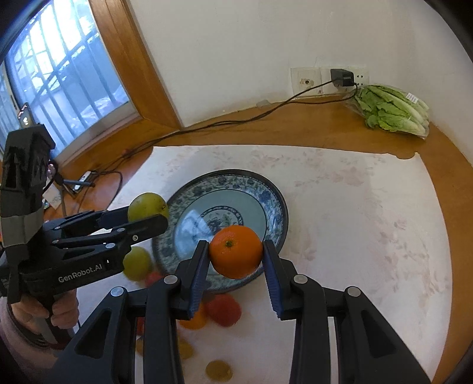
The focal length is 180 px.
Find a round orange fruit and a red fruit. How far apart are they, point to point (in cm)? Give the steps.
Round orange fruit: at (235, 250), depth ≈ 10.5 cm
Red fruit: at (224, 310), depth ≈ 13.9 cm
Gap in the image plane ≈ 6.8 cm
Depth gap = 13.9 - 10.5 = 3.4 cm
Distance = sqrt(gap in the image plane^2 + depth gap^2) = sqrt(6.8^2 + 3.4^2) = 7.6 cm
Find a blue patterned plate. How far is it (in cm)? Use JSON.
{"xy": [217, 200], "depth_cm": 25.4}
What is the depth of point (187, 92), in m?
0.41
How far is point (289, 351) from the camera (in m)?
0.12
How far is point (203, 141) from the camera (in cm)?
40.2
